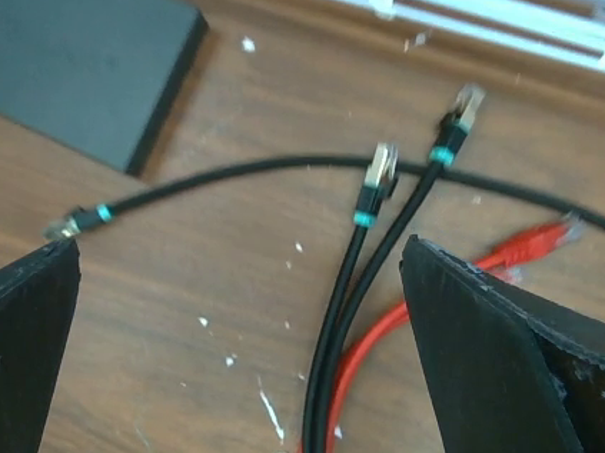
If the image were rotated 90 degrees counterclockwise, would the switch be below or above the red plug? below
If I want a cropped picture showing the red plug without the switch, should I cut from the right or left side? left
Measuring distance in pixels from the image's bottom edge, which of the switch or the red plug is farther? the switch
